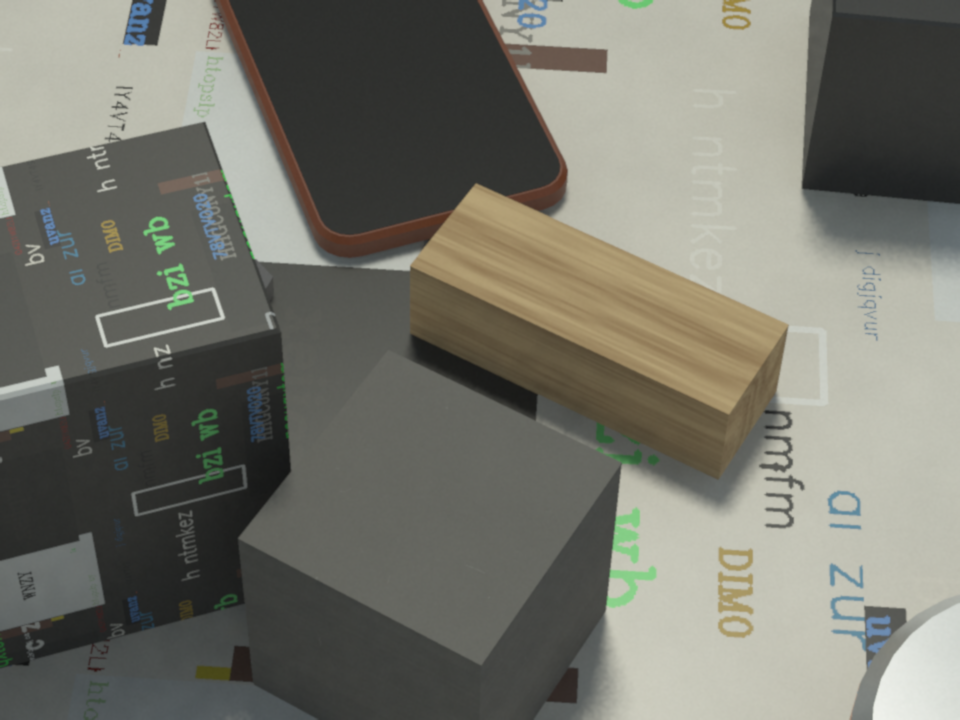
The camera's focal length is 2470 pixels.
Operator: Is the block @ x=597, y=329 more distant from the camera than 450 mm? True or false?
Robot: true
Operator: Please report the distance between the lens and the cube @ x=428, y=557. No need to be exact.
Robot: 509 mm or so.
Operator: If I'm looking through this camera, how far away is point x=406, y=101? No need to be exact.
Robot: The camera is 659 mm from point x=406, y=101.
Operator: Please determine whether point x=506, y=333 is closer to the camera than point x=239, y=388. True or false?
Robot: false
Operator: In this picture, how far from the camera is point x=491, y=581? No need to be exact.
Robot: Depth: 505 mm.
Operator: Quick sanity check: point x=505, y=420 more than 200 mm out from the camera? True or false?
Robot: true
